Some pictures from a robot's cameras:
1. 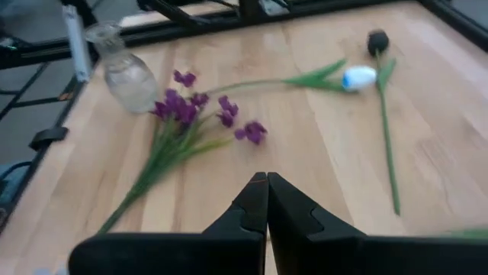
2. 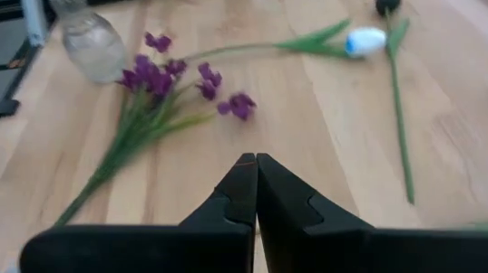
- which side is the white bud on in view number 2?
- right
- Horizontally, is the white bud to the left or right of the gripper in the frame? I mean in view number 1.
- right
